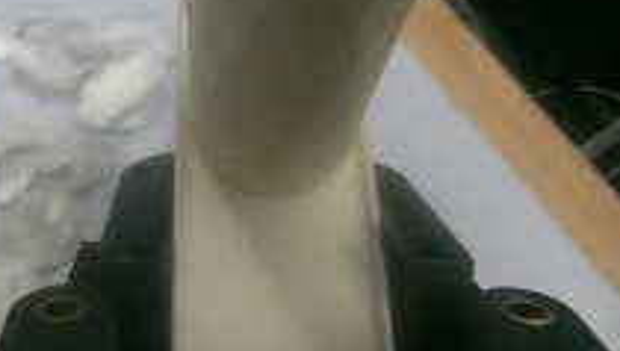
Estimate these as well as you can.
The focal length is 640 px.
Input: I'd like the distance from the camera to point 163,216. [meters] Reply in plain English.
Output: Close to 0.087 m.
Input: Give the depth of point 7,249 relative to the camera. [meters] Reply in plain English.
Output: Estimated at 0.176 m.
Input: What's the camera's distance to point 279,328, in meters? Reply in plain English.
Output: Approximately 0.079 m.
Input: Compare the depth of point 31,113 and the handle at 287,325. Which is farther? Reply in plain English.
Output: I think point 31,113.
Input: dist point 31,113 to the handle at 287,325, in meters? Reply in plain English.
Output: roughly 0.161 m
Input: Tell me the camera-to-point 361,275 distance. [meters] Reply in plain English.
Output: Depth: 0.085 m.
